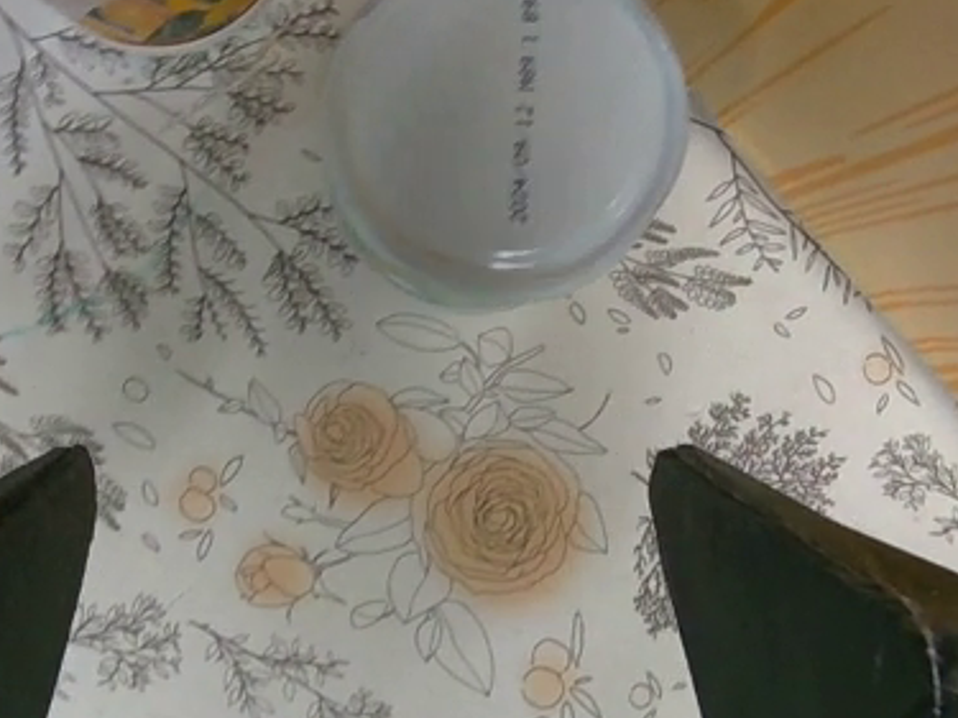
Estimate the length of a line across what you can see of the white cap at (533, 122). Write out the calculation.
Real size ≈ 6.2 cm
Edge pixels: (330, 122), (685, 122)
Apparent size = 685 − 330 = 355 px
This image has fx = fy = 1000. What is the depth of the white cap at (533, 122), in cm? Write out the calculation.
Distance from the camera = focal length × real size ÷ apparent size = 1000 × 6.2 ÷ 355 = 17.5 cm
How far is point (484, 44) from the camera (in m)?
0.175
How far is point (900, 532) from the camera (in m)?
0.248
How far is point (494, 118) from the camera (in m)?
0.176
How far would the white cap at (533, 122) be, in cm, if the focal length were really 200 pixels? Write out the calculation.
Distance from the camera = focal length × real size ÷ apparent size = 200 × 6.2 ÷ 355 = 3.5 cm
